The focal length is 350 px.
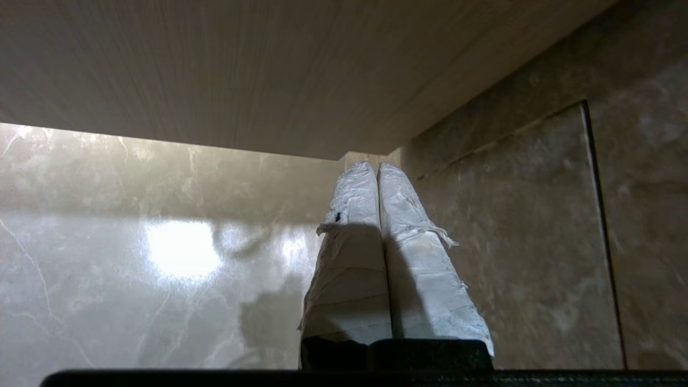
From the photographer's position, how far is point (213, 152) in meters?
0.551

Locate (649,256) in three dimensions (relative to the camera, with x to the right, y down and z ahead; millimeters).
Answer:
(147, 30, 163)

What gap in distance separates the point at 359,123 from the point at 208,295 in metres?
0.341

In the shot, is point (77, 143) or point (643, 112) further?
point (77, 143)

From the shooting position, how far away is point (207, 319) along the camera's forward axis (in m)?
0.498

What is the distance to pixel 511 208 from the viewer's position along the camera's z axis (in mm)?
246

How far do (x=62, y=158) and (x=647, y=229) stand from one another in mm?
629

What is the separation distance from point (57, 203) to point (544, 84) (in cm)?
58.1

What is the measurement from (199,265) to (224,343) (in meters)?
0.118

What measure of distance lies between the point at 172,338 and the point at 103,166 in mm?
264

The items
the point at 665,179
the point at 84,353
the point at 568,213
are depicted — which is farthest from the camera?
the point at 84,353

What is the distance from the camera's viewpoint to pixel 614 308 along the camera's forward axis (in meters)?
0.177

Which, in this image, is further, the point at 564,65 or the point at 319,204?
the point at 319,204

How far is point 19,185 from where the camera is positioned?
456 mm

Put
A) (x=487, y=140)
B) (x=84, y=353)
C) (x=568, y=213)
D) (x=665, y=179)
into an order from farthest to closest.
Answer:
(x=84, y=353)
(x=487, y=140)
(x=568, y=213)
(x=665, y=179)

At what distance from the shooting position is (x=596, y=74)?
0.634 ft

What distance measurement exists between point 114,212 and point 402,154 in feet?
1.344

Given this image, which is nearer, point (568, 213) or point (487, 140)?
point (568, 213)

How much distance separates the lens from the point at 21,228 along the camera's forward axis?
44.8 centimetres

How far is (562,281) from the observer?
0.670ft

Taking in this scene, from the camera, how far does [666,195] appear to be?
0.520 feet

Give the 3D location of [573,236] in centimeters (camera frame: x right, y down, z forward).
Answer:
(13.5, 2.5, 20.0)

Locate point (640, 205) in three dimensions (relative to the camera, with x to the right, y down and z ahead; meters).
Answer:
(0.147, 0.006, 0.168)
